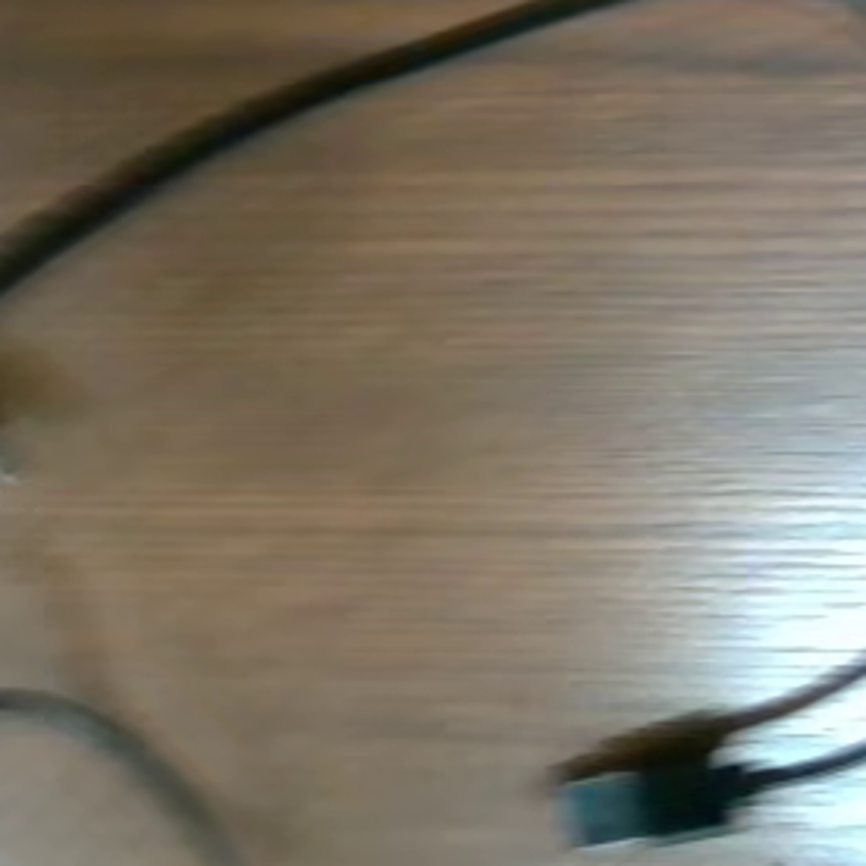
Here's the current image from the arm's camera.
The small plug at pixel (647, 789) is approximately 3.2 centimetres in width.
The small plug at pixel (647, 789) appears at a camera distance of 18.4 centimetres.
